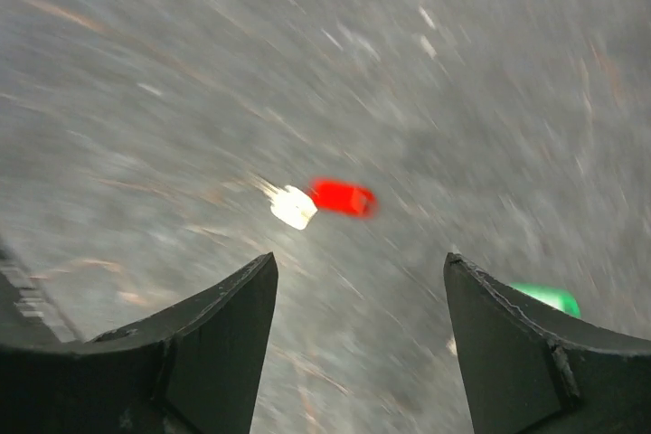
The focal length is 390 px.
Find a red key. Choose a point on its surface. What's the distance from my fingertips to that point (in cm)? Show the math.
Where the fingertips would meet: at (360, 262), depth: about 15.0 cm
Red key: at (338, 196), depth: about 27.5 cm
Forward = object depth - fingertip depth = 27.5 - 15.0 = 12.5 cm
Right of the fingertips: about -1.6 cm
Down from the fingertips: about -3.2 cm
Total distance = sqrt(forward^2 + right^2 + down^2) = sqrt(12.5^2 + (-1.6)^2 + (-3.2)^2) = 13.0 cm
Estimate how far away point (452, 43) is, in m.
0.29
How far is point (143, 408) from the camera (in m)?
0.06
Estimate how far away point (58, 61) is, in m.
0.31
